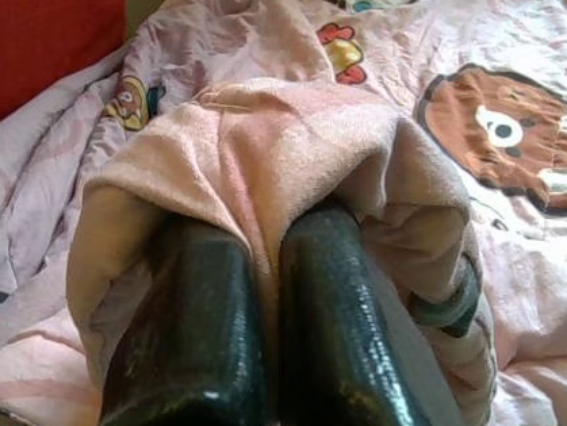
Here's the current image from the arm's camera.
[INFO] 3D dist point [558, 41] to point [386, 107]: 71.2cm
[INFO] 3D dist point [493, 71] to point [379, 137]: 63.5cm
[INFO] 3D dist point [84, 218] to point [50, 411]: 27.9cm
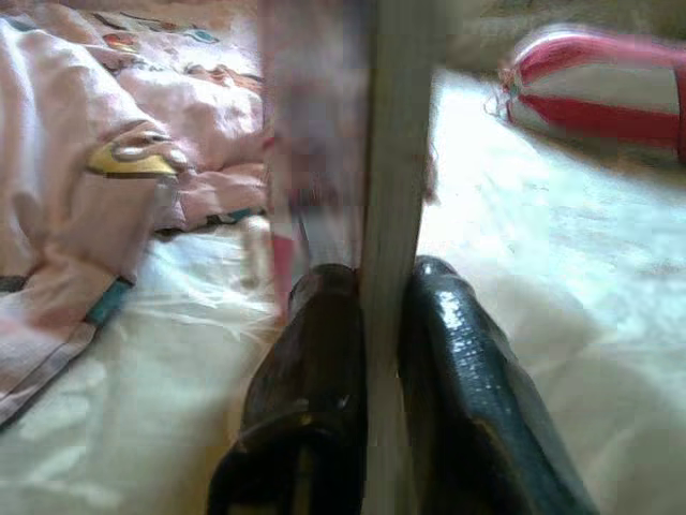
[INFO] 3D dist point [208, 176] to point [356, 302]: 31.1cm
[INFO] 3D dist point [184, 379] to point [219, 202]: 15.9cm
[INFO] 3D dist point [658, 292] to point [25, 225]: 49.6cm
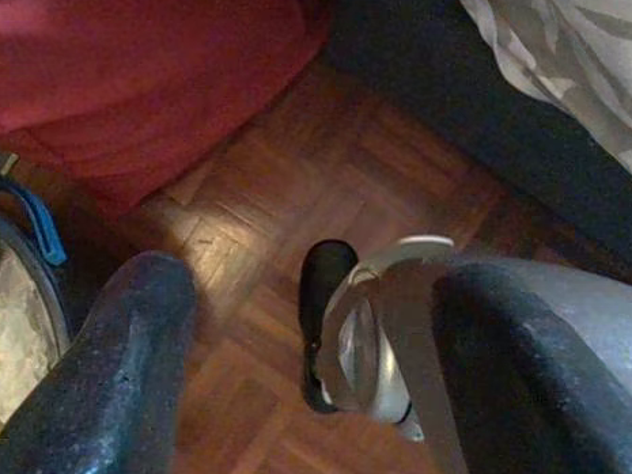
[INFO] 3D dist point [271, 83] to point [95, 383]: 54.7cm
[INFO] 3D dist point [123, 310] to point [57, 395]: 1.7cm
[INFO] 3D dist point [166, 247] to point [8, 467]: 60.6cm
